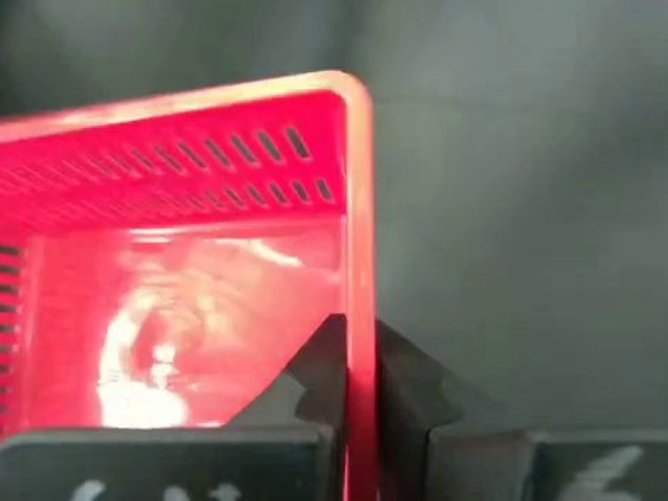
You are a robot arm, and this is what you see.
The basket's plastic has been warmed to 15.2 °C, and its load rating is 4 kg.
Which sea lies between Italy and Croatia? The Adriatic Sea
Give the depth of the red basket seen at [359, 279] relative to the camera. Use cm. 8.4
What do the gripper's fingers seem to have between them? The rim of the red plastic basket is between the fingers.
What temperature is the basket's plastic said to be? The basket's plastic is said to be at 15.2 °C.
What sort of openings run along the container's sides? Rows of narrow slots
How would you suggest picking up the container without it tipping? Grip its rim firmly and lift slowly, keeping it level.
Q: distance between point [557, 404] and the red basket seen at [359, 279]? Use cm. 11.6
